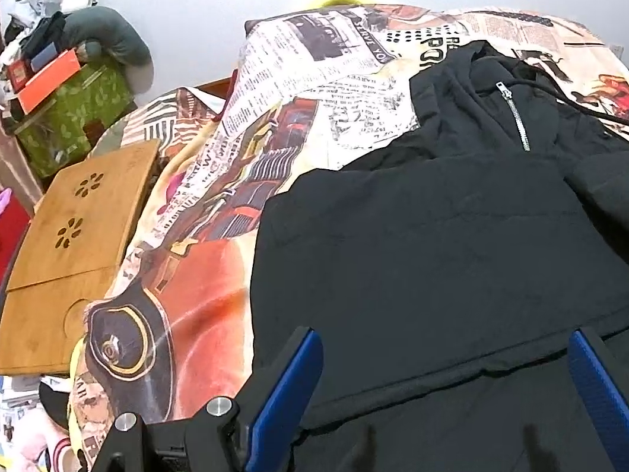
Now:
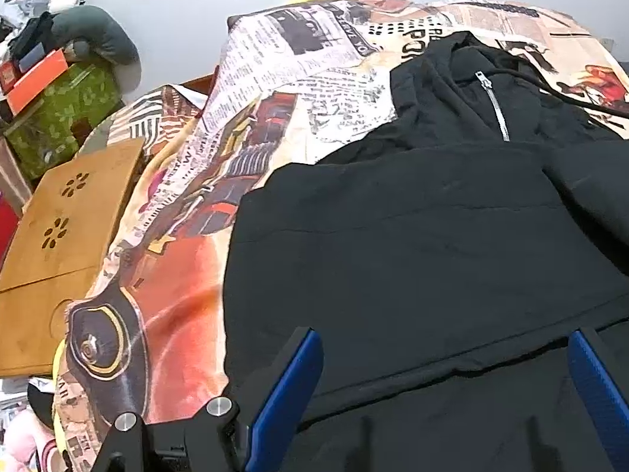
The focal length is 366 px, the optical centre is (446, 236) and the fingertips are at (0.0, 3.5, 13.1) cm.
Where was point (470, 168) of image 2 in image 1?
[491, 177]
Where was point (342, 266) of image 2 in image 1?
[368, 271]
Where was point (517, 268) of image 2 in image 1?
[537, 275]
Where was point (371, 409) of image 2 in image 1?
[384, 414]
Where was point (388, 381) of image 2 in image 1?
[397, 387]
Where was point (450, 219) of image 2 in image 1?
[473, 227]
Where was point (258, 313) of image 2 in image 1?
[283, 316]
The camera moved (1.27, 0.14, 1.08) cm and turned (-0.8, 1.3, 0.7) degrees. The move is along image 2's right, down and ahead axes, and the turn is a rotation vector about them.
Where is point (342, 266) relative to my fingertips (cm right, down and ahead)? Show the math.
In image 1: (368, 271)
Lens distortion: too large to triangulate
Depth by eye ≈ 25.4 cm
Right of the camera ≈ -7.4 cm
Down from the camera ≈ 2.2 cm
From the fingertips = (right, down, depth) - fingertips = (-7.4, 2.2, 25.4) - (0.0, 3.5, 13.1) = (-7.4, -1.3, 12.3) cm
Is that point where the fingertips would close? no
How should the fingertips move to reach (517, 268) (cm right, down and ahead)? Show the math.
In image 1: (537, 275)
Lens distortion: too large to triangulate
Depth by eye ≈ 25.8 cm
Right of the camera = (x - centre x) · depth / focal length = (517 - 446) · 25.8 / 366 = 5.0 cm
Down from the camera = (y - centre y) · depth / focal length = (268 - 236) · 25.8 / 366 = 2.3 cm
From the fingertips = (right, down, depth) - fingertips = (5.0, 2.3, 25.8) - (0.0, 3.5, 13.1) = (5.0, -1.2, 12.7) cm
Is that point where the fingertips would close? no
